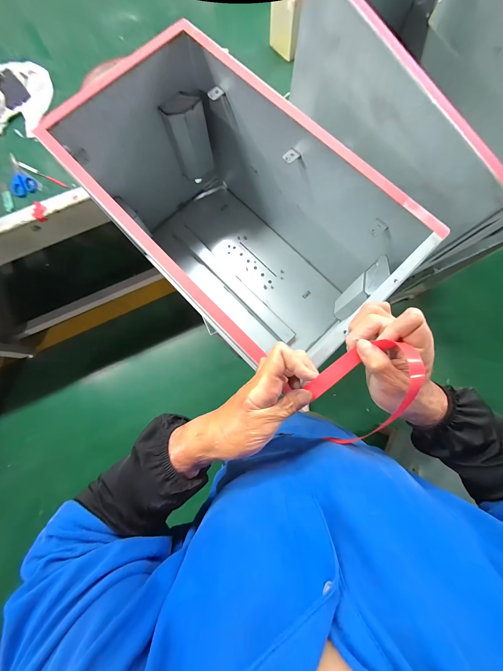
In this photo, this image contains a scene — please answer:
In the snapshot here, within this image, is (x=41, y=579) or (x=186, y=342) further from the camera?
(x=186, y=342)

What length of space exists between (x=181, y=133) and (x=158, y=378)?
1.229m

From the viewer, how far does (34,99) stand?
2.303 ft

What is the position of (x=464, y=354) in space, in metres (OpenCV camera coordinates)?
(1.769, 0.152, 1.963)

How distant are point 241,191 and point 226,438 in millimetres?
639

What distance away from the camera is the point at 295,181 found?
1.479 feet

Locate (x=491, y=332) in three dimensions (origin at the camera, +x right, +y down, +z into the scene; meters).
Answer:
(1.847, -0.028, 1.822)

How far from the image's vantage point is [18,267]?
1.521 meters

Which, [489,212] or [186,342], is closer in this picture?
[489,212]

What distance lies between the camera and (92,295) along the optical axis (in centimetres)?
138.4

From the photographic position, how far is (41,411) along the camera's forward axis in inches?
52.72

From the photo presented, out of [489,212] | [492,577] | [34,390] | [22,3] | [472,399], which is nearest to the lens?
[492,577]

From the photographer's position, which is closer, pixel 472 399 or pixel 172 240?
pixel 472 399

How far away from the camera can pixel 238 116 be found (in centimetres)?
44.2

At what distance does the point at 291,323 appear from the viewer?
0.606 metres

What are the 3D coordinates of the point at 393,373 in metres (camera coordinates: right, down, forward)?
(0.127, 0.034, 0.212)

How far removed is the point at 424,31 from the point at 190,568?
1013 millimetres

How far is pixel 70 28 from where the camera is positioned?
77.8cm

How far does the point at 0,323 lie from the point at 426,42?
1.954m

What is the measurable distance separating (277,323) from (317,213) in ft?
0.849

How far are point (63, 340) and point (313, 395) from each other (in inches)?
63.73

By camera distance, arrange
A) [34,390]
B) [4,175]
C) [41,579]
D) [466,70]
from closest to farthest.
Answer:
[41,579] → [466,70] → [4,175] → [34,390]

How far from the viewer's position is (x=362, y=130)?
0.447 meters
